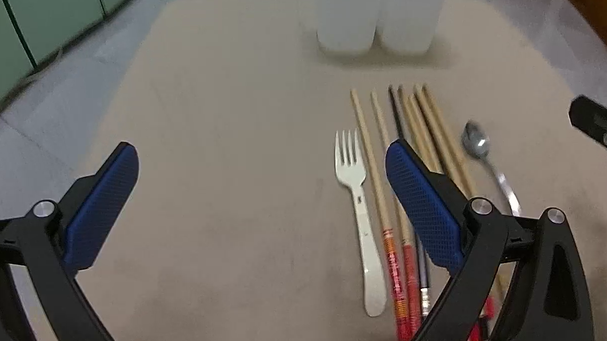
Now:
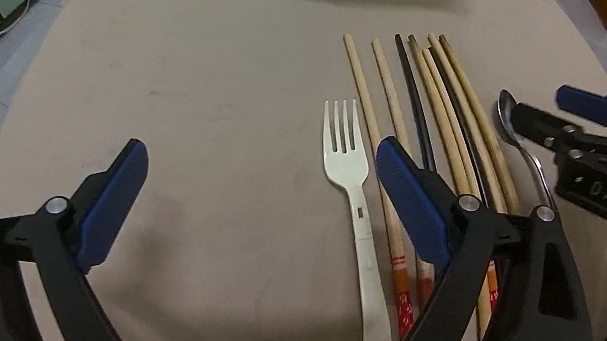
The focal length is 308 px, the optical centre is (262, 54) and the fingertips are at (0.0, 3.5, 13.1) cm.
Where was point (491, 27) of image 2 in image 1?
[468, 75]
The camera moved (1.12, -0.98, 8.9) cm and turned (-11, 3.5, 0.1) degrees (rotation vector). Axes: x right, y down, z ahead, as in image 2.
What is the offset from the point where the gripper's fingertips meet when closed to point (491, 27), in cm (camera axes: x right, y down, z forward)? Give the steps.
Same point in image 1: (468, 75)
Lens distortion: too large to triangulate
Estimated depth ≈ 22.0 cm
Right of the camera ≈ 20.7 cm
Down from the camera ≈ -2.5 cm
From the fingertips = (right, down, depth) - fingertips = (20.7, -2.5, 22.0) - (0.0, 3.5, 13.1) = (20.7, -6.0, 8.9) cm
Would the fingertips close on that exact spot? no
